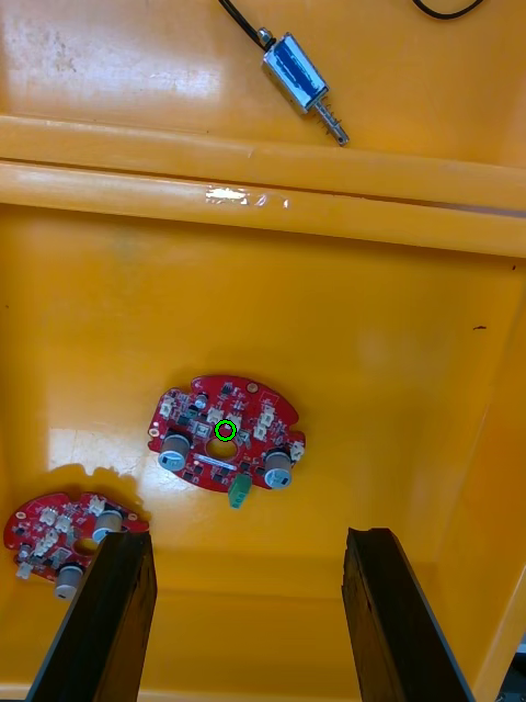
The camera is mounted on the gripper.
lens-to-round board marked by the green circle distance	10.0in
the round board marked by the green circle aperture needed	3.4in
